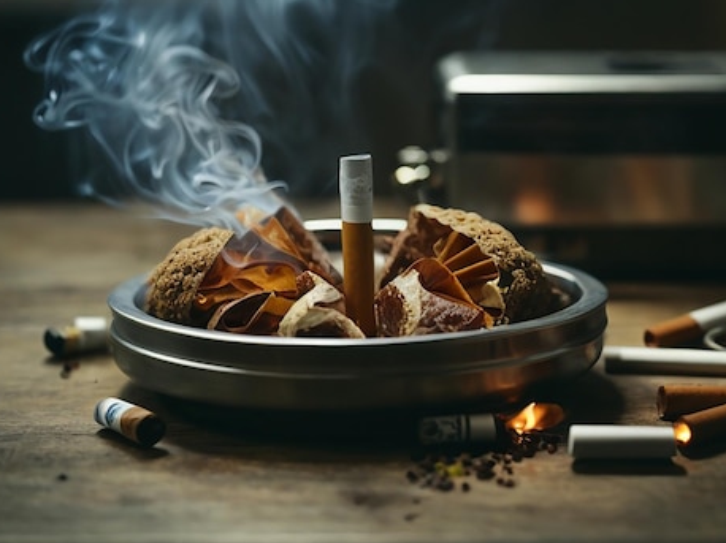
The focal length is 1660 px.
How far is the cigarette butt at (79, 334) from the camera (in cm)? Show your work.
Edge pixels: (43, 343), (108, 329)
Physical size ≈ 2.7 cm
Apparent size = √((108 - 43)² + (343 - 329)²) = 66 px
Depth = focal length × physical size / apparent size = 1660 × 2.7 / 66 = 67.9 cm
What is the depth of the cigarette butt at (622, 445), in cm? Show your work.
Edge pixels: (567, 442), (676, 442)
Physical size ≈ 3.5 cm
Apparent size = 676 - 567 = 109 px
Depth = focal length × physical size / apparent size = 1660 × 3.5 / 109 = 53.3 cm
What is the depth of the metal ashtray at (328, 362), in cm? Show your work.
Edge pixels: (108, 346), (606, 334)
Physical size ≈ 16.5 cm
Apparent size = √((606 - 108)² + (346 - 334)²) = 498 px
Depth = focal length × physical size / apparent size = 1660 × 16.5 / 498 = 55.0 cm
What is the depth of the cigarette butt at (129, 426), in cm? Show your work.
Edge pixels: (96, 404), (163, 438)
Physical size ≈ 2.5 cm
Apparent size = √((163 - 96)² + (438 - 404)²) = 75 px
Depth = focal length × physical size / apparent size = 1660 × 2.5 / 75 = 55.3 cm
